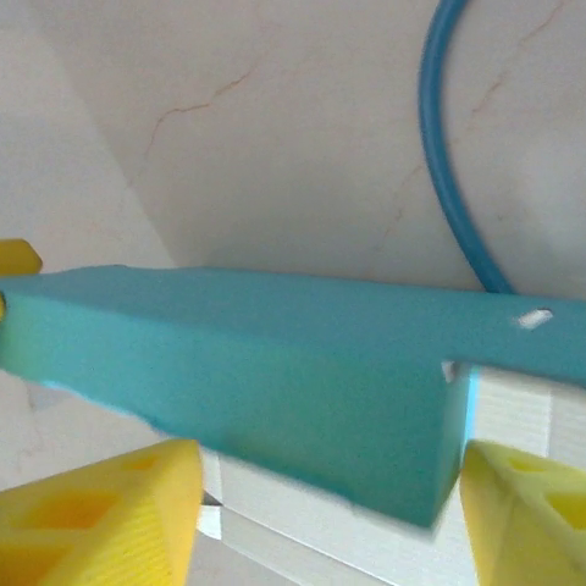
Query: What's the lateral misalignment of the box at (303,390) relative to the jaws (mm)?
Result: I'd say 6 millimetres left.
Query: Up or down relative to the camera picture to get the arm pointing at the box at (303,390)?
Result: Up, in the camera frame.
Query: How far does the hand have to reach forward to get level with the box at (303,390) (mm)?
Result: 6 millimetres in the pointing direction.
